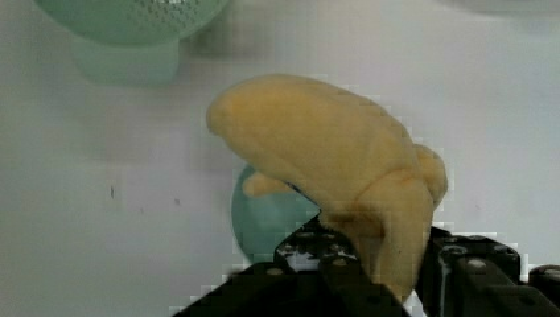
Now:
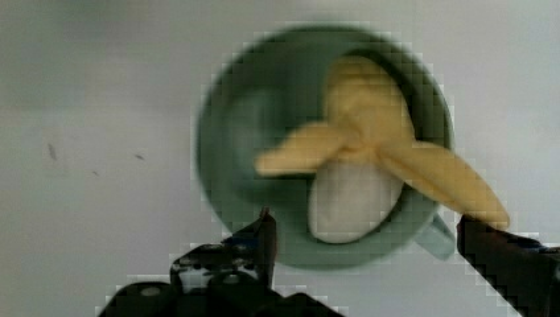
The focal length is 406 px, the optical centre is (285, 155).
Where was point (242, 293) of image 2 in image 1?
on the gripper
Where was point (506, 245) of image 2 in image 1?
on the gripper
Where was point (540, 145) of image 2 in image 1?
[470, 103]
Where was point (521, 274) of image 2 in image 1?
on the gripper
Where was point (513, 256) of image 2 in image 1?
on the gripper
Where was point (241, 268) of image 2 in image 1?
on the gripper
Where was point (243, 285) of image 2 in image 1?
on the gripper
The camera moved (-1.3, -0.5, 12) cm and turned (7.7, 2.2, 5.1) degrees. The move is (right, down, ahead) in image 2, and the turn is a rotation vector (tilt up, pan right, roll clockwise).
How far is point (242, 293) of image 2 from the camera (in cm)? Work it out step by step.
In image 1: it moves with the camera, so can't triangulate
Depth by eye ≈ 9.5 cm
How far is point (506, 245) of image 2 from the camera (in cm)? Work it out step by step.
In image 1: it moves with the camera, so can't triangulate
Depth by eye ≈ 14.1 cm
